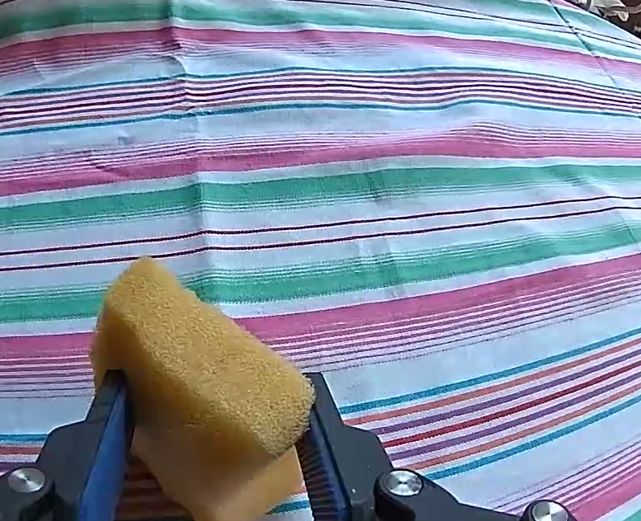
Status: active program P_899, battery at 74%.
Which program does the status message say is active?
P_899
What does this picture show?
A dark gripper holds a yellow sponge above a pale cloth with green, pink, blue and purple stripes.
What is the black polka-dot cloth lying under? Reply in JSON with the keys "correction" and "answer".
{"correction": "The cloth is not black with polka dots; it is pale with colourful stripes.", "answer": "It lies under a yellow sponge and the gripper."}
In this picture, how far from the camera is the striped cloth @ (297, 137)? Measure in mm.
236 millimetres
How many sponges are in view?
Just one
